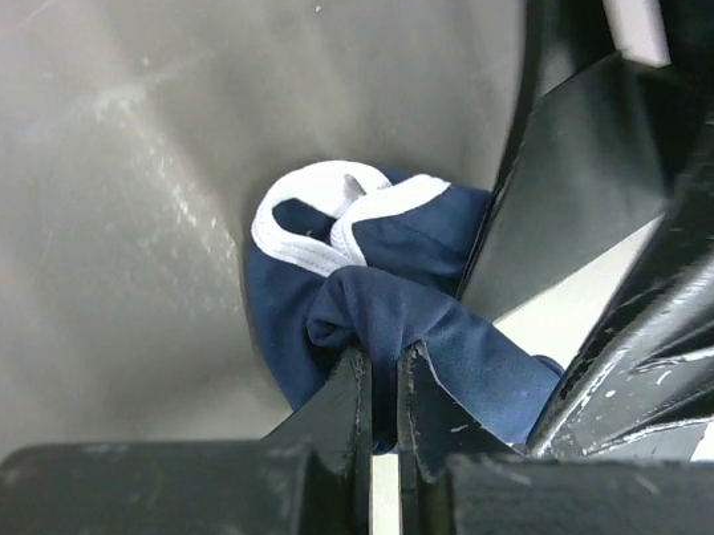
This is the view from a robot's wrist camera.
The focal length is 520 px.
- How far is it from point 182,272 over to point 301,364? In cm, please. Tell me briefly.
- Roughly 3.7cm.
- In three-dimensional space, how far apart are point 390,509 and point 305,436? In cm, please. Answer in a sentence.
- I get 11.6cm.
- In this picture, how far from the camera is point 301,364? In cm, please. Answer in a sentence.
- I'd estimate 13.4cm.
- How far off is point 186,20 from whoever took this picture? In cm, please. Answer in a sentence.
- Its depth is about 12.4cm.
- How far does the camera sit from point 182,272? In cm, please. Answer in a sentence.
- It's roughly 12.9cm from the lens.
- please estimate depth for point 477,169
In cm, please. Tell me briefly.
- Around 19.0cm.
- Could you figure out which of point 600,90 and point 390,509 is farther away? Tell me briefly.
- Point 390,509.
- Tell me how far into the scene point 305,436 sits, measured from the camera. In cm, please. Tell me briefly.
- 8.1cm or so.
